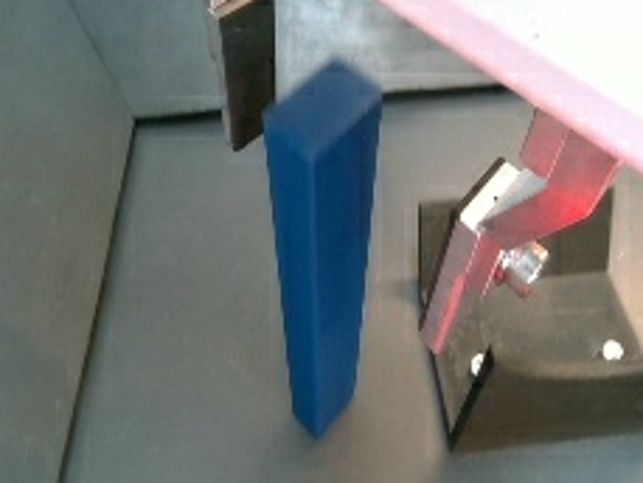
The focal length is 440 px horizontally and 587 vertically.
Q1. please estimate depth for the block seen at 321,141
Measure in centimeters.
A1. 12.1cm

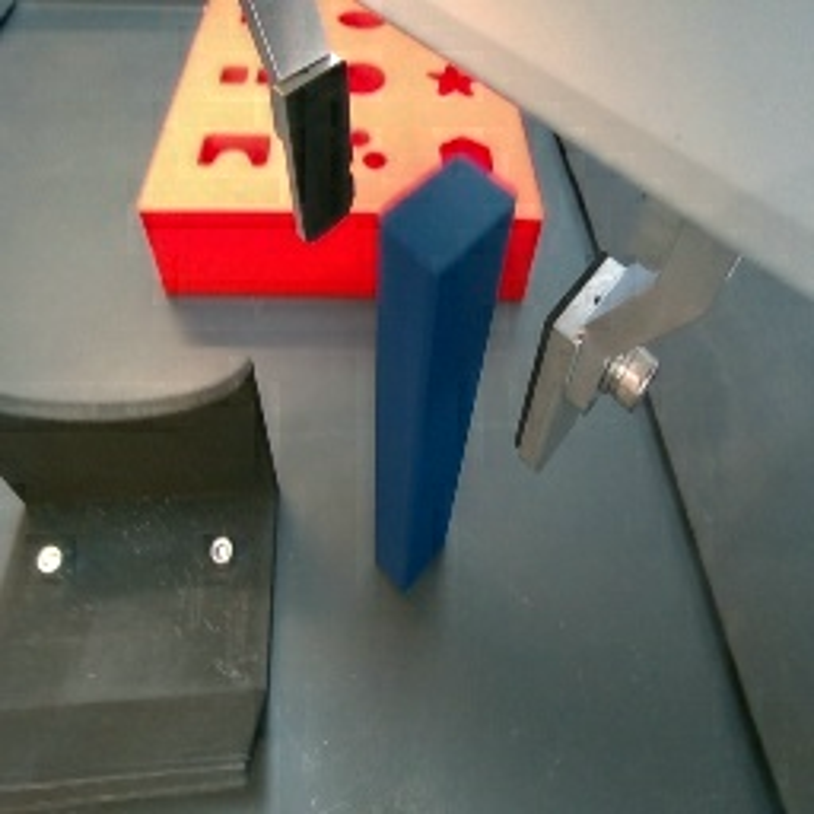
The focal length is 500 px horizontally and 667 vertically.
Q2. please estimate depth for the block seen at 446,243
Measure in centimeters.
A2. 11.6cm

